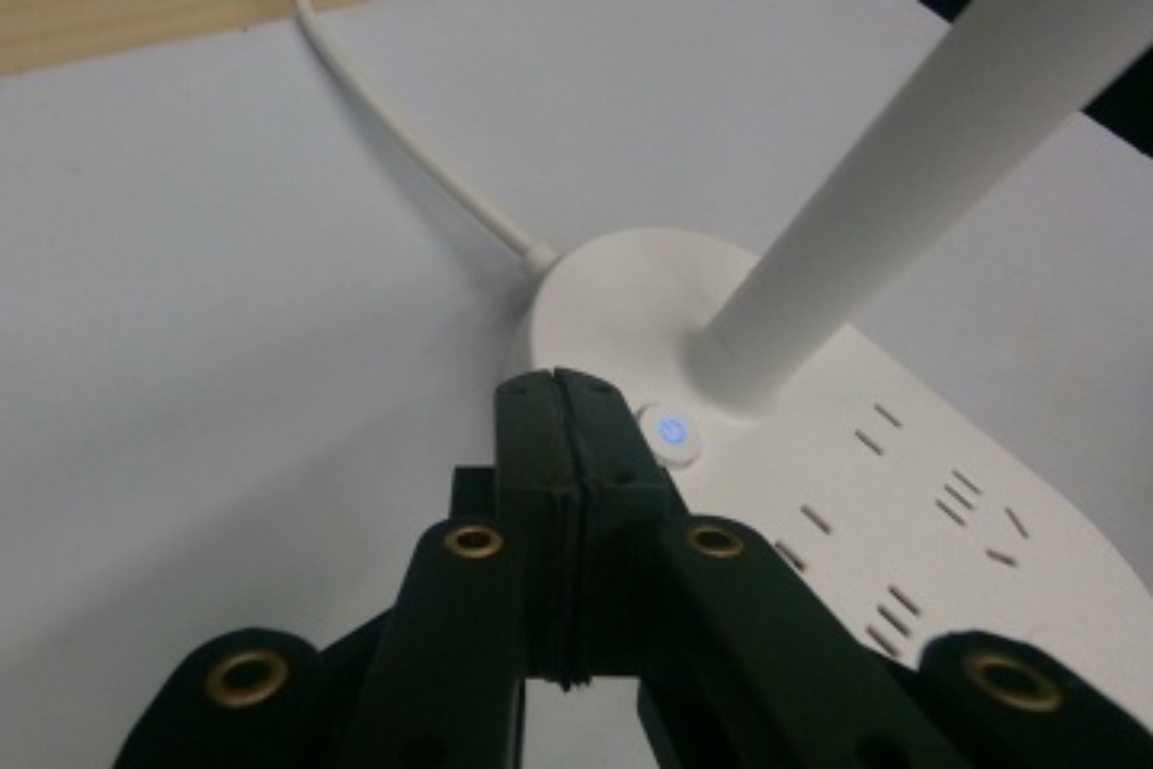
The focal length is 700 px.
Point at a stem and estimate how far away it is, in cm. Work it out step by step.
Position in the image: (914, 177)
Opposite edges: (869, 132), (955, 223)
Size in the image = √((955 − 869)² + (223 − 132)²) = 125 px
True size ≈ 2.1 cm
Distance from the camera = focal length × true size ÷ size in the image = 700 × 2.1 ÷ 125 = 11.8 cm
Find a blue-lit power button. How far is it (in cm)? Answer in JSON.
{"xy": [670, 430], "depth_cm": 15.6}
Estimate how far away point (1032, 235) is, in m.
0.305
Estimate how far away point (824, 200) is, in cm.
12.7
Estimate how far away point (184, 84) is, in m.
0.226
